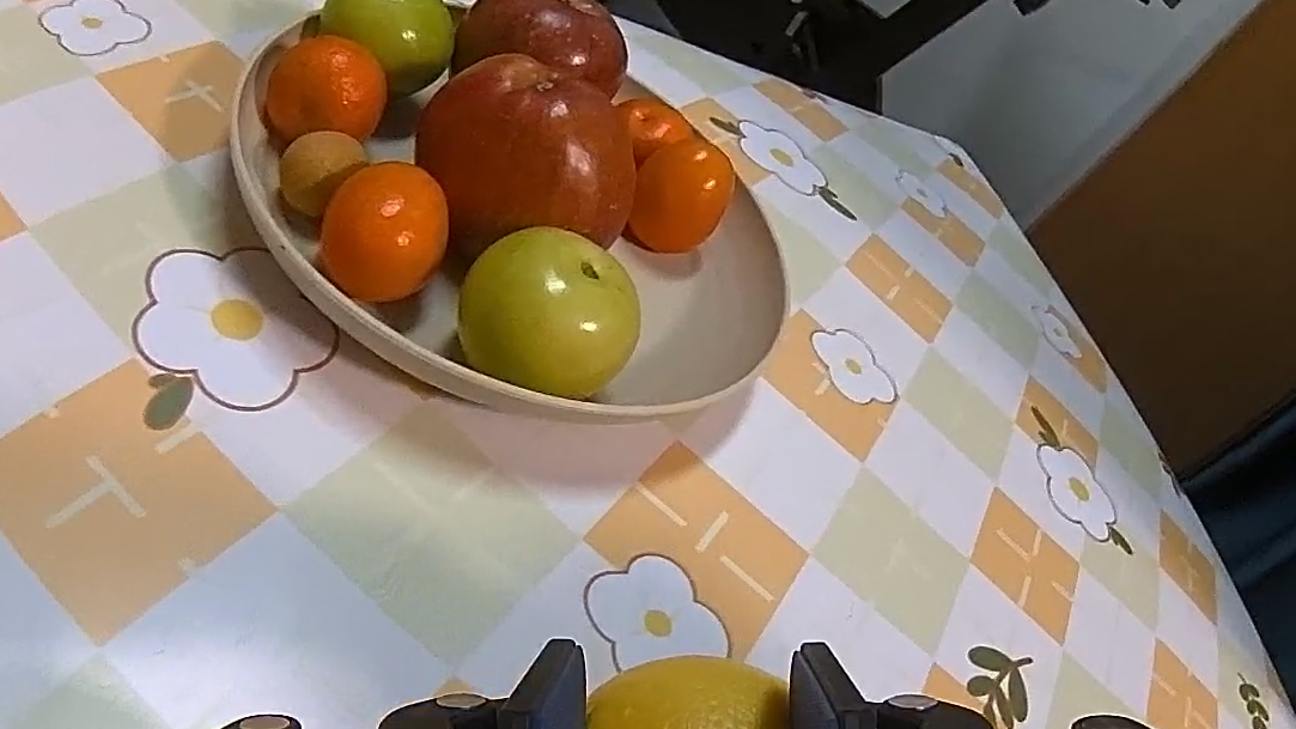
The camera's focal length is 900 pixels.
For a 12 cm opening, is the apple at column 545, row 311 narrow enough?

yes

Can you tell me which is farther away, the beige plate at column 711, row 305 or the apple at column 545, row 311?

the beige plate

